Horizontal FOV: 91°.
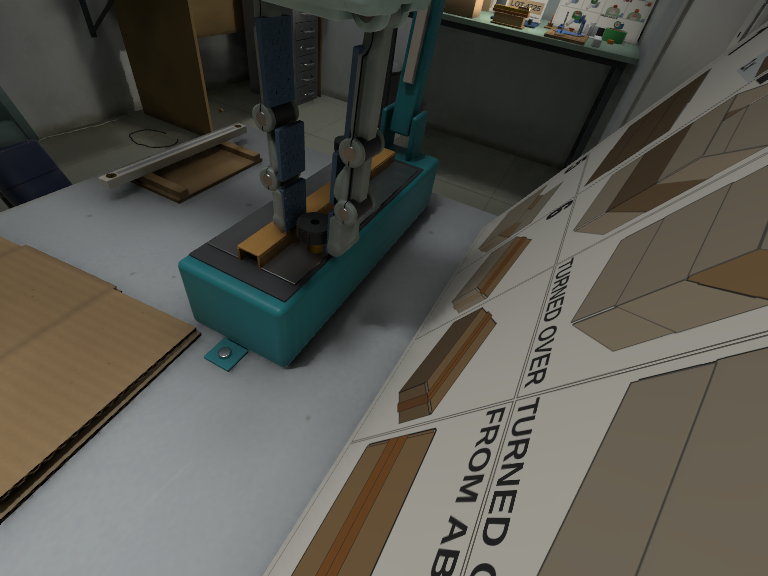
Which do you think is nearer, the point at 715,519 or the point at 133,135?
the point at 715,519

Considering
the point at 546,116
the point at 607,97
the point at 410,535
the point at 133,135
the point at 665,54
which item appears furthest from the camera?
the point at 546,116

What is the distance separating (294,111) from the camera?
0.24m

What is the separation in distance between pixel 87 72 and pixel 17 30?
1.044 ft

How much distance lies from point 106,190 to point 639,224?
0.50 meters

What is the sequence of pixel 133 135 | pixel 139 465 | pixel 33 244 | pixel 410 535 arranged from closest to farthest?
1. pixel 410 535
2. pixel 139 465
3. pixel 33 244
4. pixel 133 135

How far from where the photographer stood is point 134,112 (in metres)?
2.33

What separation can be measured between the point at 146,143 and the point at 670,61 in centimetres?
231.6

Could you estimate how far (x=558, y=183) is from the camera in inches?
13.94

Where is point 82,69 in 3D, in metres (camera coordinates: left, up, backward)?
(1.594, 1.155, -2.013)

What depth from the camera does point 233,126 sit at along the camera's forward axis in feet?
1.76

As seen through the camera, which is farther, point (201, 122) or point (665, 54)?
point (201, 122)

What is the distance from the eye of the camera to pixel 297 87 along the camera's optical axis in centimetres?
268.3

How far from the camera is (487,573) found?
0.10 metres

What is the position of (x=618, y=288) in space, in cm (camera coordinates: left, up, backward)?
(-9.5, 0.0, -15.4)

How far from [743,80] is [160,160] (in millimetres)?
520

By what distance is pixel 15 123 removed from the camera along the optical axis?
2.033ft

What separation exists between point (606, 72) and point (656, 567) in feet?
8.90

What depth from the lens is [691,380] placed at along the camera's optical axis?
0.324ft

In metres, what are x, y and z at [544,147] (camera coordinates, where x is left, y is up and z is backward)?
(-1.059, 0.927, -2.512)

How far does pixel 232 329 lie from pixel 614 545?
262 millimetres

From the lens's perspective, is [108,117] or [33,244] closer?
[33,244]

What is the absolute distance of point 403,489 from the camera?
159 millimetres
